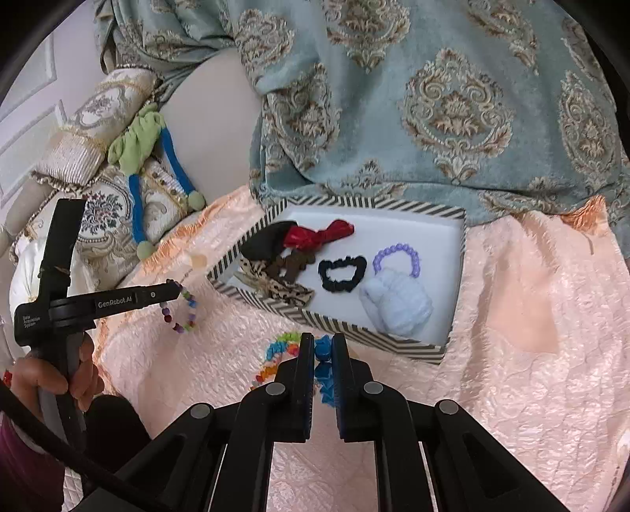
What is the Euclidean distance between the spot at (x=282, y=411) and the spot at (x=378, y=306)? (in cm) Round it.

distance from the spot at (x=282, y=411) to the spot at (x=378, y=306) is roughly 18cm

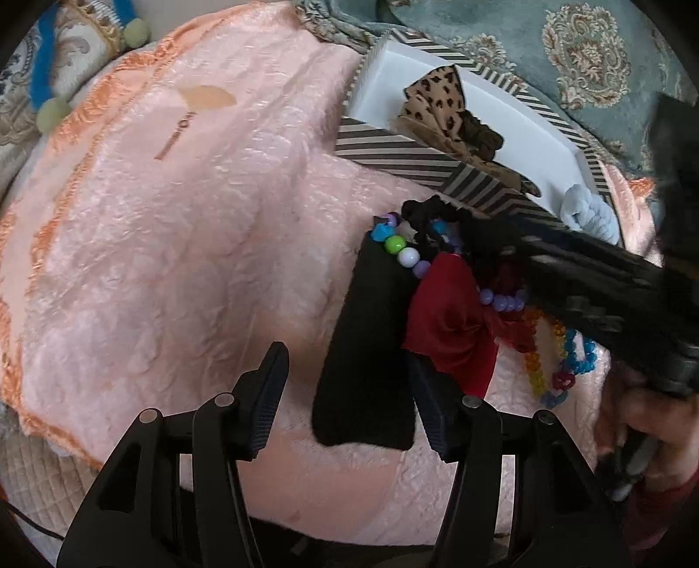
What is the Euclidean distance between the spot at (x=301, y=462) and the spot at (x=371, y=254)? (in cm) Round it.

distance from the spot at (x=301, y=462) to the spot at (x=371, y=254) is roughly 11cm

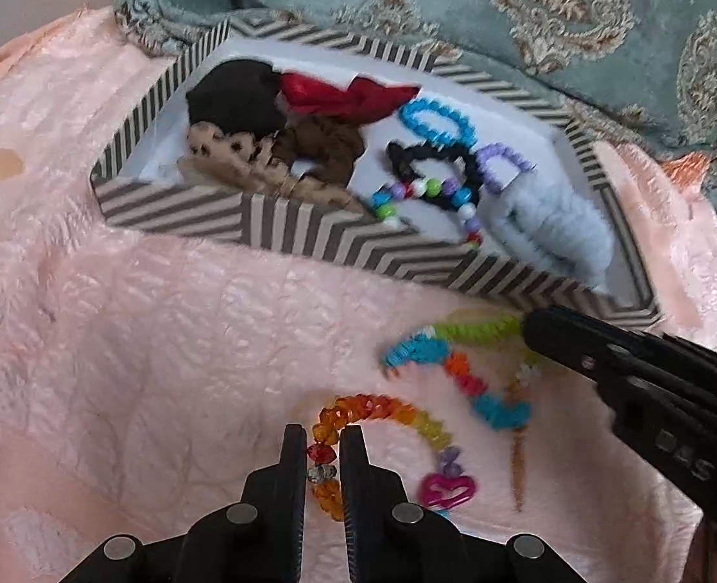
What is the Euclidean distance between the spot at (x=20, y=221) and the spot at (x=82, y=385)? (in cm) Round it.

distance from the spot at (x=20, y=221) to the spot at (x=82, y=385) is roughly 9cm

